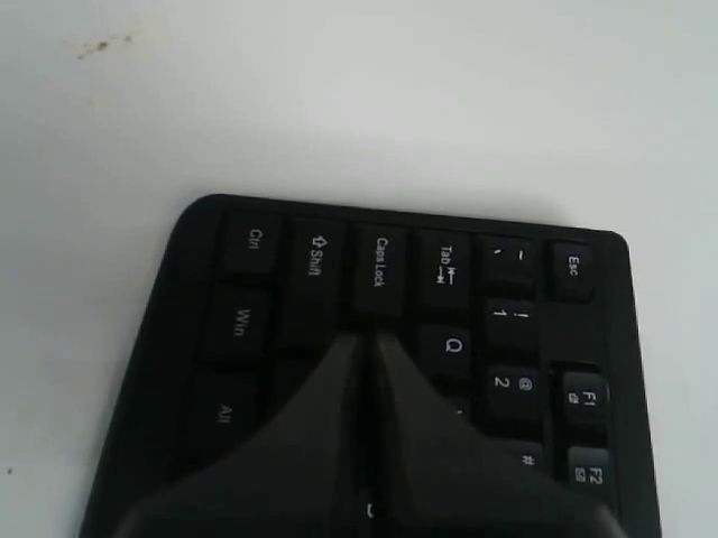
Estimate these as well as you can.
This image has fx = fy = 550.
the keyboard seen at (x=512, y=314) horizontal side vs hand:
right
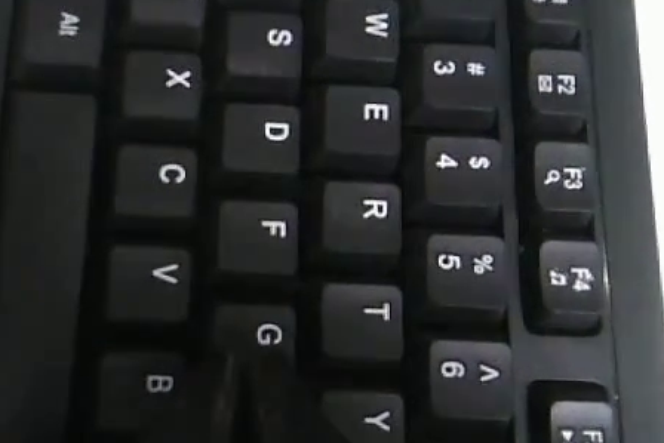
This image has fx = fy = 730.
the keyboard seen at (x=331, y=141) horizontal side vs hand:
right
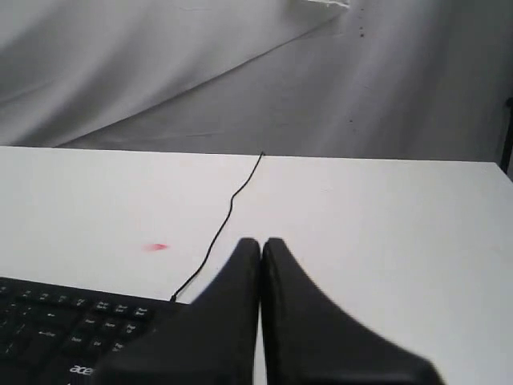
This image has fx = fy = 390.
the keyboard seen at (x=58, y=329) horizontal side vs hand:
left
